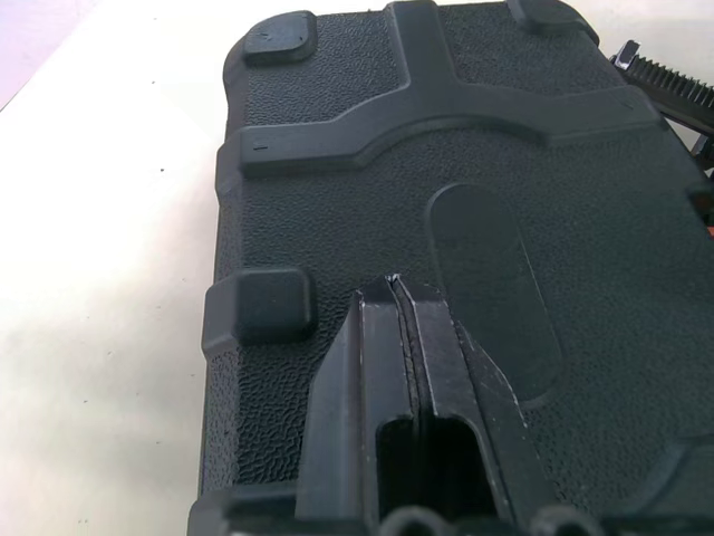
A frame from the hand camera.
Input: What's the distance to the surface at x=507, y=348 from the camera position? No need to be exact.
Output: 0.09 m
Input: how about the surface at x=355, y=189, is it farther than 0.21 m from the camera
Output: No
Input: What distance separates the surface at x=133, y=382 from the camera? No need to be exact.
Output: 0.13 m
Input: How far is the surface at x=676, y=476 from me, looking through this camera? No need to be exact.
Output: 0.08 m
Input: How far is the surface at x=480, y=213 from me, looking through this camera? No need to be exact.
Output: 0.11 m
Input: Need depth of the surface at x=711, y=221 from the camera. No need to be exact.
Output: 0.12 m
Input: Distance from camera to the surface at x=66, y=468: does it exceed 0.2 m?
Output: No
